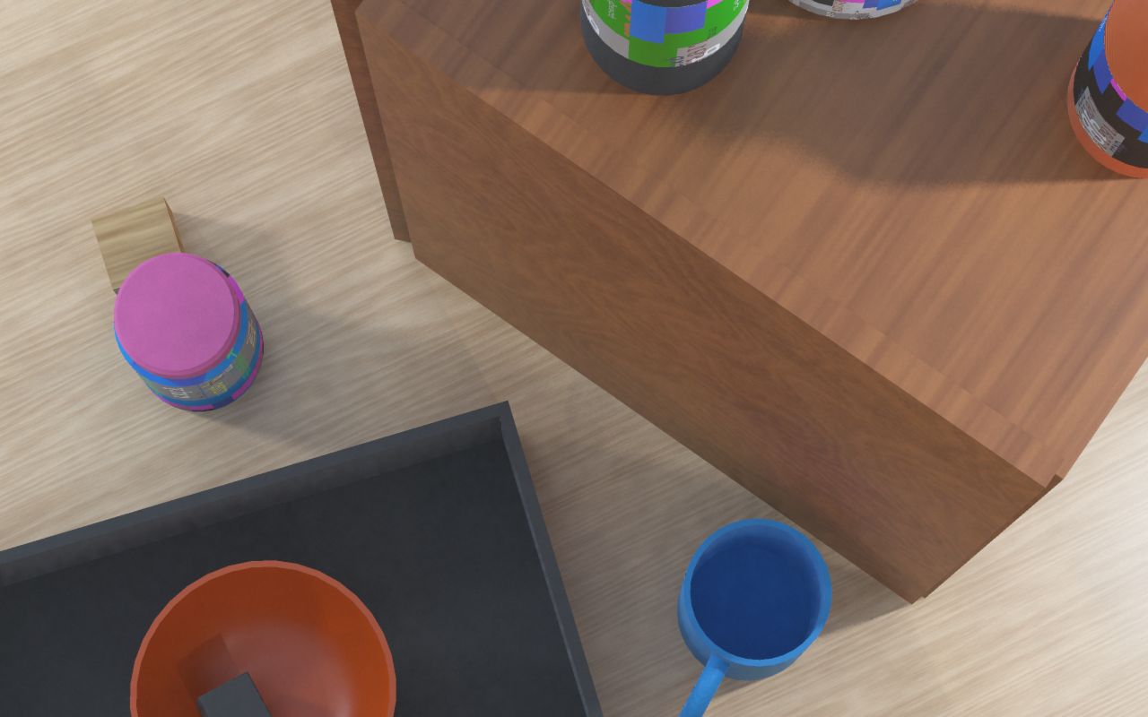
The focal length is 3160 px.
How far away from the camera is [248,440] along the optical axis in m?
1.577

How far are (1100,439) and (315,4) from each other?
0.455 m

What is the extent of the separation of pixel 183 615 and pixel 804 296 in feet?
1.567

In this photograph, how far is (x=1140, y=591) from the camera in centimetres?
156.4

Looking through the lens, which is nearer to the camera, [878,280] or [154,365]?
[878,280]

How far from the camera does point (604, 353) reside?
1480 millimetres

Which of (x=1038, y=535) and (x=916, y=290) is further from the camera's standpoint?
(x=1038, y=535)

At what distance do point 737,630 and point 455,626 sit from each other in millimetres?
139

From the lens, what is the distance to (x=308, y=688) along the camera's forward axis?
1.521 metres

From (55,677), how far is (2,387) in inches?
5.84

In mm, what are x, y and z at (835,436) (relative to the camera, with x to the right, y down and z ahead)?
(107, 32, 1291)

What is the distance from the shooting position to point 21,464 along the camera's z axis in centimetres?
157.5

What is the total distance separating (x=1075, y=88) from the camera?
1125mm

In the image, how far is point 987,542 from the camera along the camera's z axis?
1.325 meters

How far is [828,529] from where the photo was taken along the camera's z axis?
1520 millimetres

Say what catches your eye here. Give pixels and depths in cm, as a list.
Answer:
- block (135,237): 155.6 cm
- jar (188,332): 148.2 cm

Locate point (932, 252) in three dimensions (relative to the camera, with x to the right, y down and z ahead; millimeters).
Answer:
(129, -38, 1136)

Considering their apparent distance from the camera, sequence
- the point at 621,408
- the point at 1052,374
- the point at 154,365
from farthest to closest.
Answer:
the point at 621,408, the point at 154,365, the point at 1052,374
